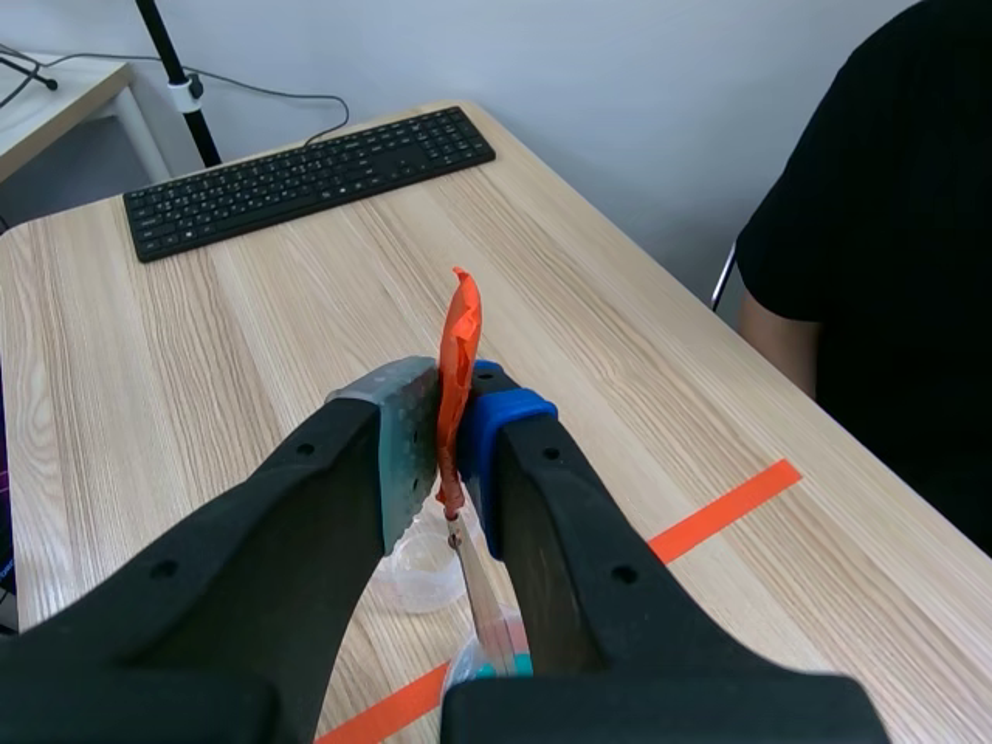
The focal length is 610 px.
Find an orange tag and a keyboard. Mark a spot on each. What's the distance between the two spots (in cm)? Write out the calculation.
Orange tag: pixel (459, 372), depth ~ 11.2 cm
Keyboard: pixel (301, 179), depth ~ 70.5 cm
Gap across the image ~ 32.0 cm
Depth gap = 70.5 - 11.2 = 59.3 cm
Straight-line distance = sqrt(gap across the image**2 + depth gap**2) = sqrt(32.0**2 + 59.3**2) = 67.4 cm
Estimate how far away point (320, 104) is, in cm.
90.1
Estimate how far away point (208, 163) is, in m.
0.799
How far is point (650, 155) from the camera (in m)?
0.860
